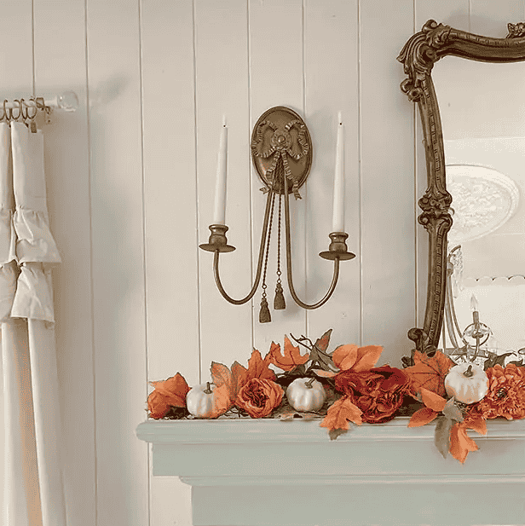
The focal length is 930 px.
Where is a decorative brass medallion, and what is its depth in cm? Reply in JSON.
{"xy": [283, 147], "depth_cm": 205.1}
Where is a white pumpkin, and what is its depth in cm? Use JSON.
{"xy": [466, 383], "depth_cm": 173.6}
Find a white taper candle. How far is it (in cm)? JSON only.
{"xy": [339, 181], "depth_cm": 190.4}
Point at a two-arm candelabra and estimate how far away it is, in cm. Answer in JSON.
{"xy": [279, 182], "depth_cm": 205.2}
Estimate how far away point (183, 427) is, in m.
1.779
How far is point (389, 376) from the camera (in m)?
1.790
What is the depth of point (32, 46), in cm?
213.2
